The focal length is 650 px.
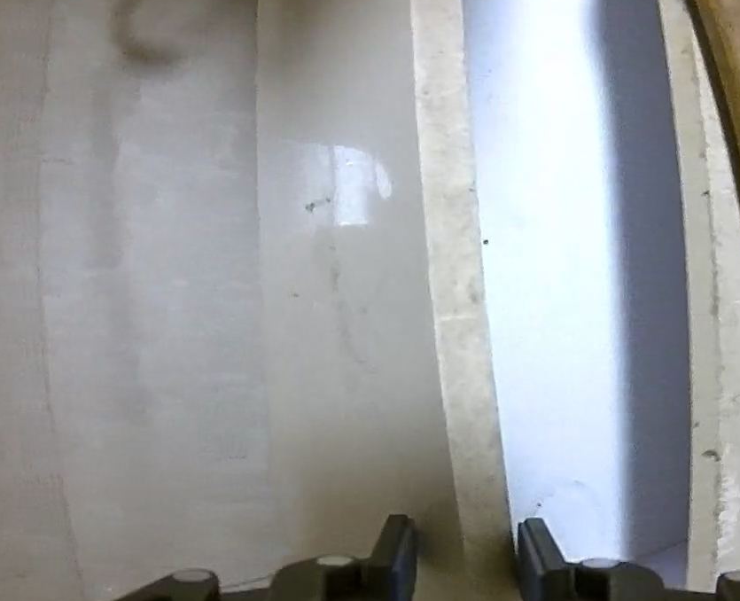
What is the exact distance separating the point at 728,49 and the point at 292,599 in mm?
210

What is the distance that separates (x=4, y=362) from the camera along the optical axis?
265mm

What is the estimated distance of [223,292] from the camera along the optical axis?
0.319 m

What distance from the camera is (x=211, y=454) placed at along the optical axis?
12.26 inches

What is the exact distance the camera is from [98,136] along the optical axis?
0.291 m

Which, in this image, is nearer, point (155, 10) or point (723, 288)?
point (723, 288)

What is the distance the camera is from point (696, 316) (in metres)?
0.205

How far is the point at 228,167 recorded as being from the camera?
1.057 feet

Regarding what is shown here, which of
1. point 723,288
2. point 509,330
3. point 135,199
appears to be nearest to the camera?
point 723,288

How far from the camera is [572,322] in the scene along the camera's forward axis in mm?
282

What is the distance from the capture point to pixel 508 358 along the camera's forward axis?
0.868 ft

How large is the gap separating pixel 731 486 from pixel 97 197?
29.5 cm

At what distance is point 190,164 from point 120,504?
16.6 centimetres

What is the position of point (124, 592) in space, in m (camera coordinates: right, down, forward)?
(-0.124, 0.137, 0.284)

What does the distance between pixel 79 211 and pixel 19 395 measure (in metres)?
0.088

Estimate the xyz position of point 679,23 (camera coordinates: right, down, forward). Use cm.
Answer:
(10.6, -10.2, 20.3)

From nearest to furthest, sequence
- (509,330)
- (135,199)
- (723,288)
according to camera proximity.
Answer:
(723,288)
(509,330)
(135,199)

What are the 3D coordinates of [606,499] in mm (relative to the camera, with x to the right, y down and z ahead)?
(111, 94, 289)

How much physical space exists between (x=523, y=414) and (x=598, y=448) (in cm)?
5.0

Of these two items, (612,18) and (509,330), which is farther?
(612,18)

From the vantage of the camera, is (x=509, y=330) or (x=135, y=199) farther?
(x=135, y=199)

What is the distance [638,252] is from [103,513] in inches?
11.27

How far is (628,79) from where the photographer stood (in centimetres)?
30.4
